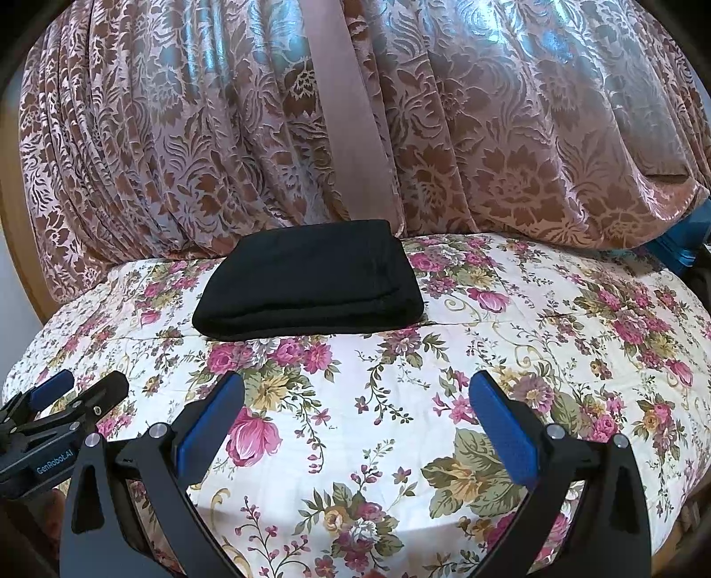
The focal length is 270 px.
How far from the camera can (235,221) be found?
0.560 m

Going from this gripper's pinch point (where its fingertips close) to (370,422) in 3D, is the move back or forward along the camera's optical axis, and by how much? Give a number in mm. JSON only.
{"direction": "forward", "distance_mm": 108}

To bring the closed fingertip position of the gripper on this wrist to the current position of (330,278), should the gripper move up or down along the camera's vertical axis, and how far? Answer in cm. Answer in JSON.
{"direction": "up", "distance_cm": 6.1}

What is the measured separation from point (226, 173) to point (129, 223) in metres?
0.328

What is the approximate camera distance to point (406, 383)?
0.900 feet

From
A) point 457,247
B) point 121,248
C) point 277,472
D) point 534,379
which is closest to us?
point 277,472

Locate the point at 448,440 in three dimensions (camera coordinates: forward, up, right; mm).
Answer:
(211, -127, 83)

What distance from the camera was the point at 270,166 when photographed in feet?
1.546

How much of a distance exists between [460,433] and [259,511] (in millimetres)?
188

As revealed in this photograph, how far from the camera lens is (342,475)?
19.3 centimetres

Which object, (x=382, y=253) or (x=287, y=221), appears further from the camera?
(x=287, y=221)

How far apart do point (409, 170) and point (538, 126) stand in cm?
27.0

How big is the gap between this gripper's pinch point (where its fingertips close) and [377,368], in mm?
168

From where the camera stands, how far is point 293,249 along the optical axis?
1.337ft

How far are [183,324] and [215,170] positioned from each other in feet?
1.053

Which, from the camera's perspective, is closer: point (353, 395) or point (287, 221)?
point (353, 395)

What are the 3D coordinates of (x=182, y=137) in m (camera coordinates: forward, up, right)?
(0.400, 0.325, -0.348)

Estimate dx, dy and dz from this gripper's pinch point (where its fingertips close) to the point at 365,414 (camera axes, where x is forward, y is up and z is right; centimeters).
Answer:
(11.6, -7.4, 0.8)

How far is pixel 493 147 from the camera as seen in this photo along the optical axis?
40.5cm

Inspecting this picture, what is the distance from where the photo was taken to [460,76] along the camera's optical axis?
34.5cm

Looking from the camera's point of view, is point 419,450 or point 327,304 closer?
point 419,450

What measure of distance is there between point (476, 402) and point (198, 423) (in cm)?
10.7

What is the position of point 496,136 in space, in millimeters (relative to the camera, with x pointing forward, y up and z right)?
(384, 294, 256)

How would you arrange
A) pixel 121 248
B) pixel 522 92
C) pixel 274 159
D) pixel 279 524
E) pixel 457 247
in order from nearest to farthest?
pixel 279 524 → pixel 522 92 → pixel 274 159 → pixel 457 247 → pixel 121 248

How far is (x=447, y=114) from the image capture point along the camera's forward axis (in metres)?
0.424

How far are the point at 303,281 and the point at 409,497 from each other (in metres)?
0.272

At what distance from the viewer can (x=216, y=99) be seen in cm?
36.6
